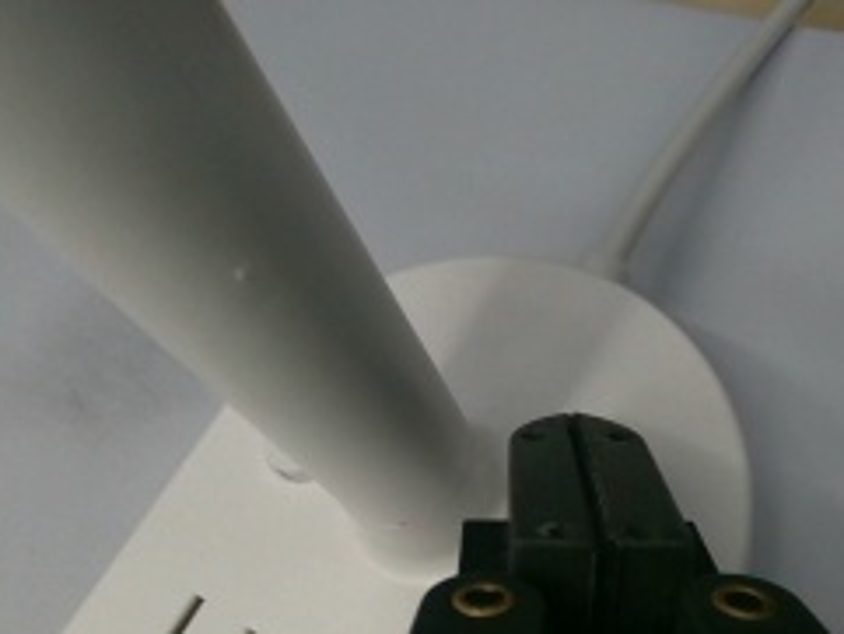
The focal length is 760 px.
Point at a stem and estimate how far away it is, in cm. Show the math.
Location: (190, 264)
Endpoints: (99, 290), (276, 96)
Apparent size = sqrt((276 - 99)^2 + (290 - 96)^2) = 263 px
Actual size: about 2.1 cm
Distance from the camera = focal length * actual size / apparent size = 760 * 2.1 / 263 = 6.1 cm
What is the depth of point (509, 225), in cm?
18.8
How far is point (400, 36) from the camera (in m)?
0.234
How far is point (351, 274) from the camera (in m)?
0.074
